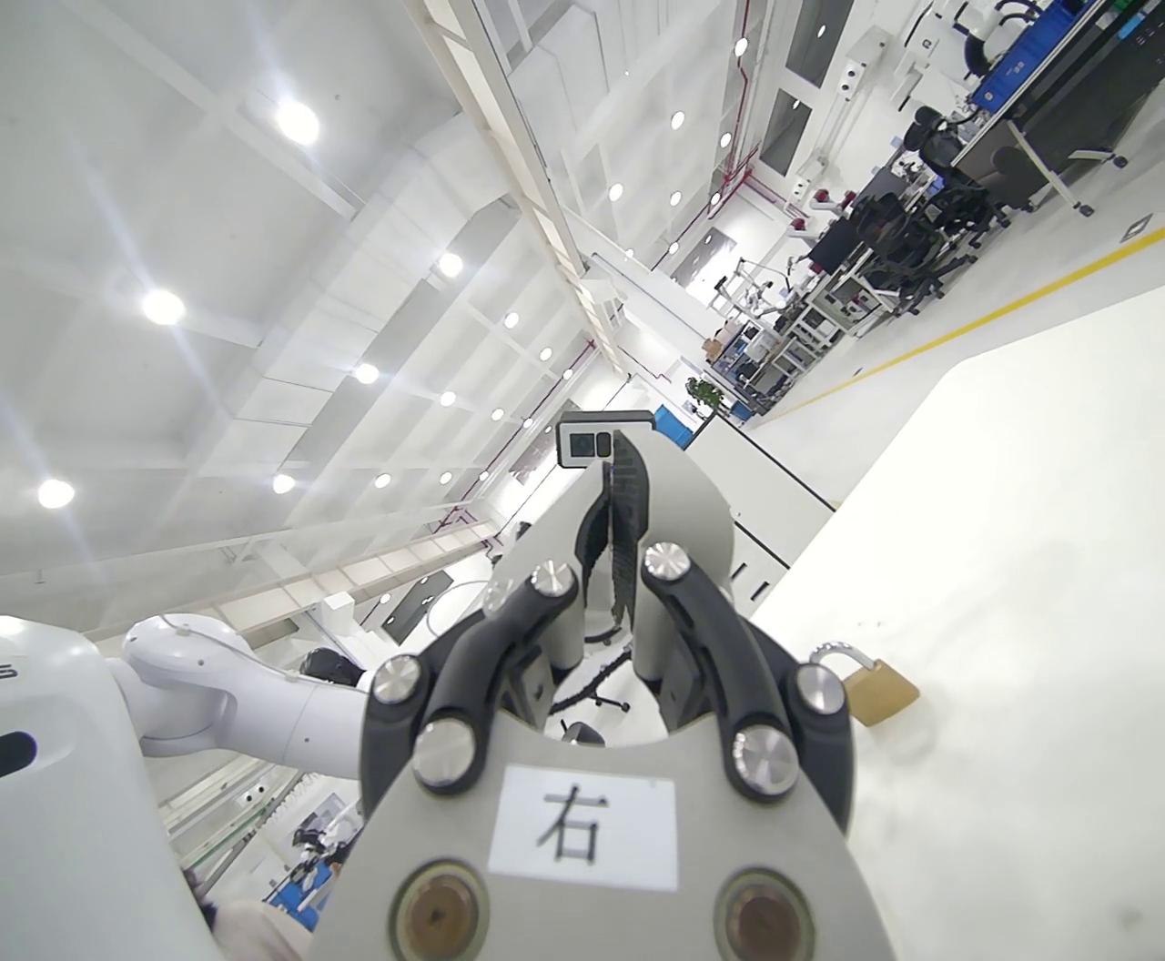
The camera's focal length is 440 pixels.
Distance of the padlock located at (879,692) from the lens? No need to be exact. 0.28 m
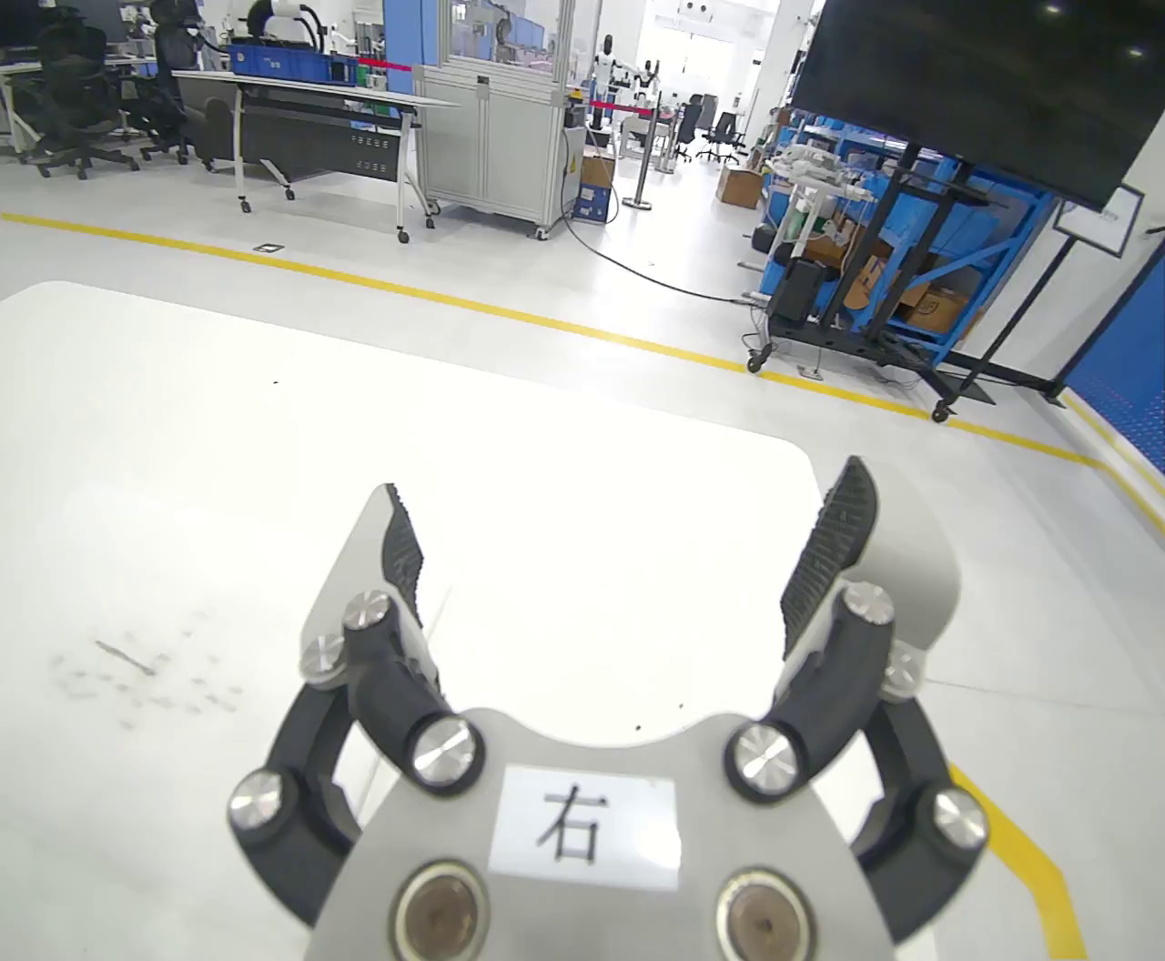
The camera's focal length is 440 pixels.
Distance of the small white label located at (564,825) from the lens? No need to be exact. 0.05 m
